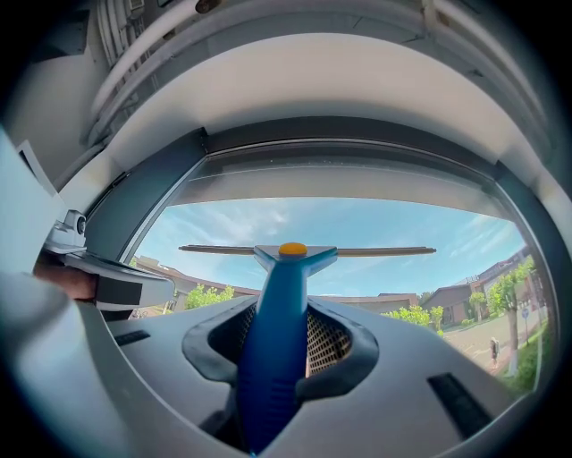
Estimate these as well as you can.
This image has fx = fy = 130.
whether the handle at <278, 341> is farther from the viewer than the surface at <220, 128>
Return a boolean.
false
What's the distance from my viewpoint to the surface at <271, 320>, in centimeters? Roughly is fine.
8 cm
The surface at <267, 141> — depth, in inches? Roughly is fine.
18 in
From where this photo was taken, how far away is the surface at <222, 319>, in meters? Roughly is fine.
0.06 m
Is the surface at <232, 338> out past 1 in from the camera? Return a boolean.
true
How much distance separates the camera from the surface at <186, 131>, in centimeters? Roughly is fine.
46 cm
